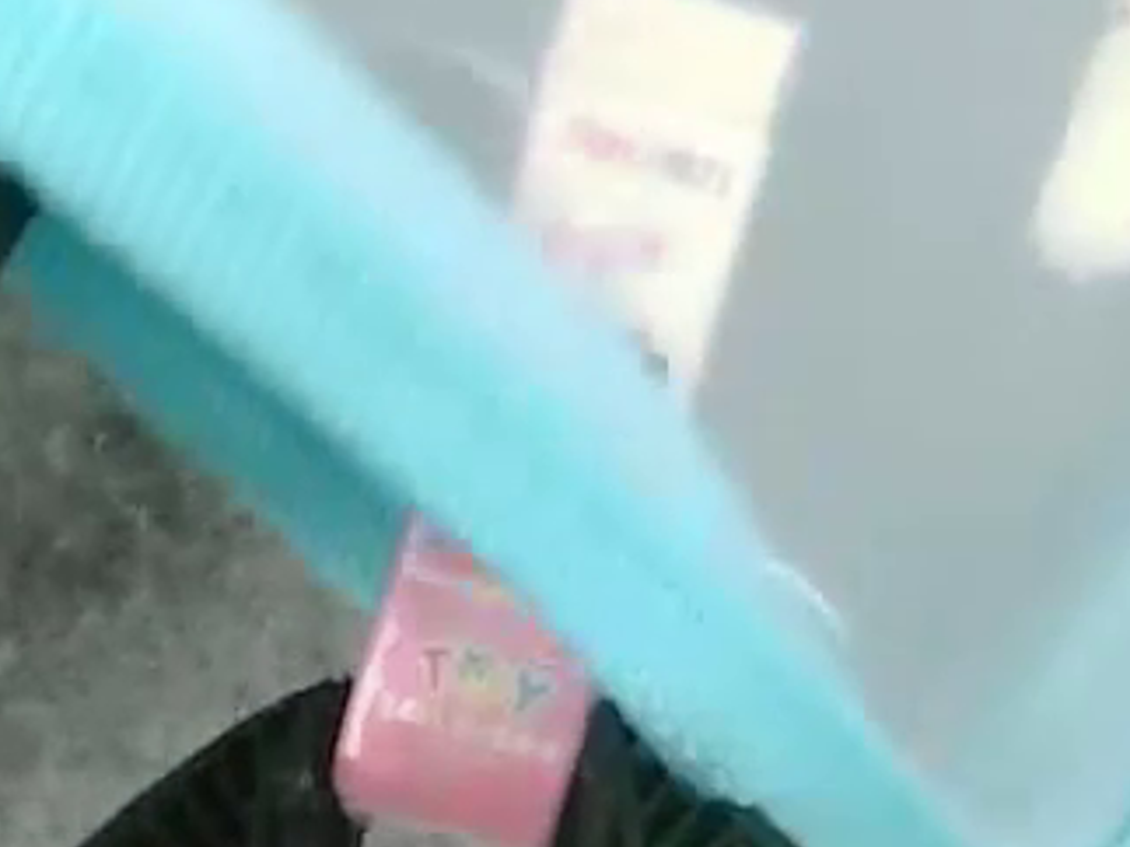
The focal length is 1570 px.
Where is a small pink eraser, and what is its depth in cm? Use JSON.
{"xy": [470, 705], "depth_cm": 11.7}
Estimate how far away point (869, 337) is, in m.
0.208
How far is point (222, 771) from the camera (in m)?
0.117
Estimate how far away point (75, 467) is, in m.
0.211
